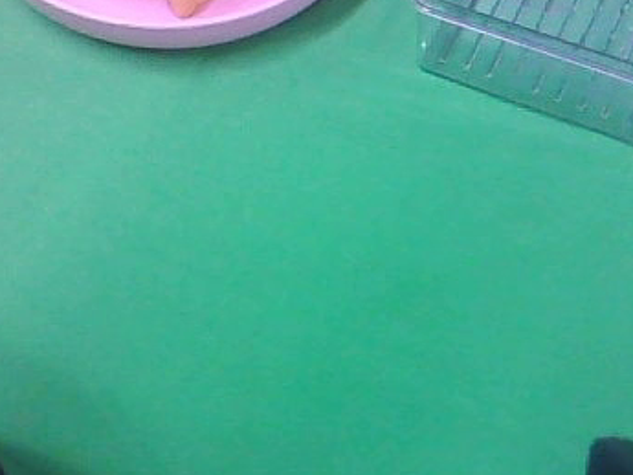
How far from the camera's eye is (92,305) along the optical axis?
37.1cm

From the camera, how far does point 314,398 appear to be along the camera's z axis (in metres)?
0.352

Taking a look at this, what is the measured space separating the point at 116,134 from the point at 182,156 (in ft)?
0.107

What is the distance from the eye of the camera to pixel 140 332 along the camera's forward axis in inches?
14.39

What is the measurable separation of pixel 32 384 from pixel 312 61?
0.194 metres

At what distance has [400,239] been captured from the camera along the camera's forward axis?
0.386 metres

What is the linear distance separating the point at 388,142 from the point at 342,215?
0.140 ft

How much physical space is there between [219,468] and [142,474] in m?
0.029

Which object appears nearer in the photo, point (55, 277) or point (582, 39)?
point (55, 277)

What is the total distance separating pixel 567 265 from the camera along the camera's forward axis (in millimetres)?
380

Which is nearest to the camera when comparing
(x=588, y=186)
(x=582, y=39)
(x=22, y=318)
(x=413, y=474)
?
(x=413, y=474)

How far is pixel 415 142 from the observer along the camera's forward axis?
41.0cm

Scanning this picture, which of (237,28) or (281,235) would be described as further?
(237,28)

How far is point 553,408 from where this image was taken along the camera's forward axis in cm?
35.0

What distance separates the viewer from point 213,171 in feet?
1.321

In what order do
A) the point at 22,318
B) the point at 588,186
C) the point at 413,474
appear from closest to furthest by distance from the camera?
the point at 413,474
the point at 22,318
the point at 588,186

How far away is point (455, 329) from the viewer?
36.6cm

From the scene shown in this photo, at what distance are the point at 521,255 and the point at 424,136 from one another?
0.070 m

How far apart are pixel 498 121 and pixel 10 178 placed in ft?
0.712

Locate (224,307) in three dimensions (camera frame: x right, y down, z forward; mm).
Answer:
(-37, 28, 371)

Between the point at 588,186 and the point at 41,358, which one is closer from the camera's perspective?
the point at 41,358

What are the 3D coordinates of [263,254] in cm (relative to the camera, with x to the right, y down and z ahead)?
(-2.2, 0.7, 38.3)

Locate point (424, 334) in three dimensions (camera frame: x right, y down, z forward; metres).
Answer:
(0.043, 0.039, 0.365)
